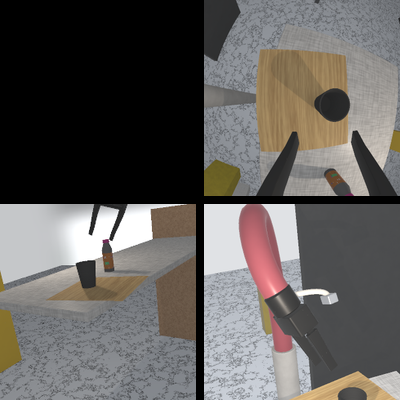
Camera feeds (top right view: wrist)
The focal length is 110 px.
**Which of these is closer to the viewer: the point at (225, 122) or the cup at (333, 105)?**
The cup at (333, 105)

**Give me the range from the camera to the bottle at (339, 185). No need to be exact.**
23 centimetres

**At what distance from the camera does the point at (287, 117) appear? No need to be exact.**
31 centimetres

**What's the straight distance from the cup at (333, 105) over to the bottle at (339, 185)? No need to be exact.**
24 centimetres

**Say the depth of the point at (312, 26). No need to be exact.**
124 centimetres

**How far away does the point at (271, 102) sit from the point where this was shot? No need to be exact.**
30 centimetres

